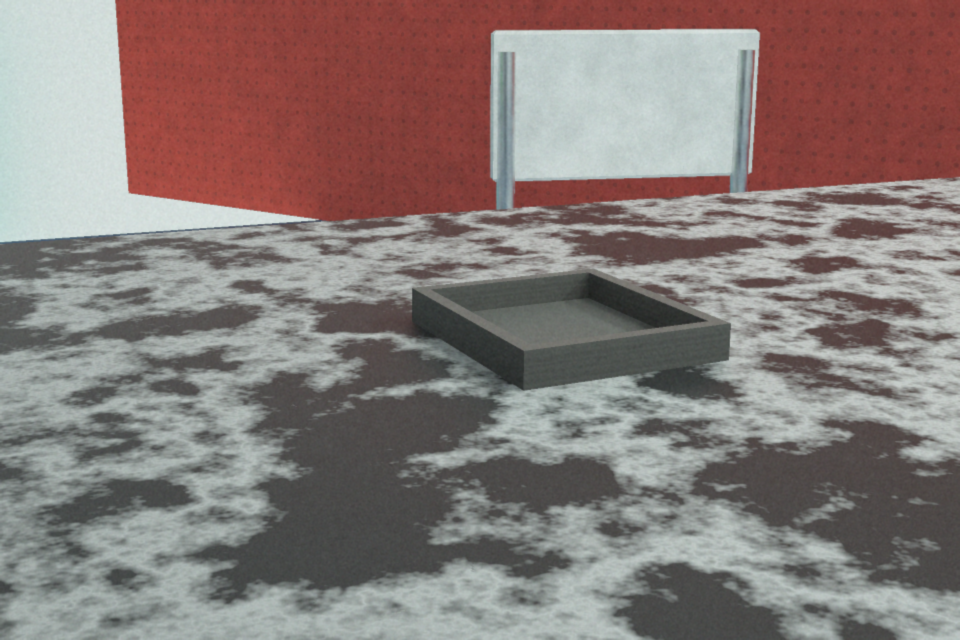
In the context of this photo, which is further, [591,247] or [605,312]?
[591,247]

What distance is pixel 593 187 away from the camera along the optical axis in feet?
14.118

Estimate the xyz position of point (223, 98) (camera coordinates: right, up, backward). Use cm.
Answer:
(-103.9, 89.7, -517.2)

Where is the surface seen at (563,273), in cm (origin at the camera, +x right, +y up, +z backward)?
(3.6, 2.0, -55.4)

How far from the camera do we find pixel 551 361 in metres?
0.445

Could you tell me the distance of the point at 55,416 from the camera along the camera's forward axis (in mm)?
416

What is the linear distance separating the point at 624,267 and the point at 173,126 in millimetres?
4990

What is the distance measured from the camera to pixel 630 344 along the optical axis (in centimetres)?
45.8

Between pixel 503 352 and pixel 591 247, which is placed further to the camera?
pixel 591 247

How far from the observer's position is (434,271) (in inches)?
24.49

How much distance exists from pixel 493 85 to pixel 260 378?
1.513 m

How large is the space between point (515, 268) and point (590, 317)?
0.355 feet

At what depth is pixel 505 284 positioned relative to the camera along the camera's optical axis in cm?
54.0

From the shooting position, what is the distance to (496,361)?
461 mm

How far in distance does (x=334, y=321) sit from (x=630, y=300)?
0.123 meters

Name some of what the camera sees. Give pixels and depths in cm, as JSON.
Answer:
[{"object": "tray", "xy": [568, 318], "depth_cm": 52.6}]

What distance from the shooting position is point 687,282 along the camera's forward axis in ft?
1.972
